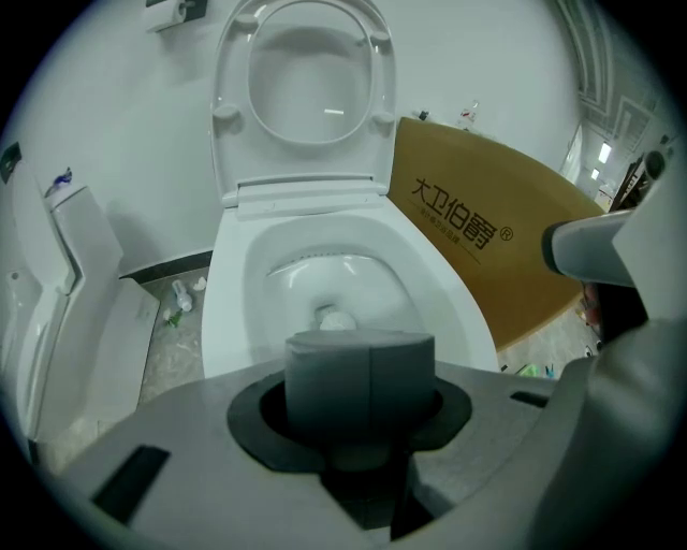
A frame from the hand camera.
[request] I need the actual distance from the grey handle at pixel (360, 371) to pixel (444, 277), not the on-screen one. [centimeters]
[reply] It's about 21.9 cm.
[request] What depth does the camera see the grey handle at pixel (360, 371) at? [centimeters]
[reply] It's about 5.8 cm away.
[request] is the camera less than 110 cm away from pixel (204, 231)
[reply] yes
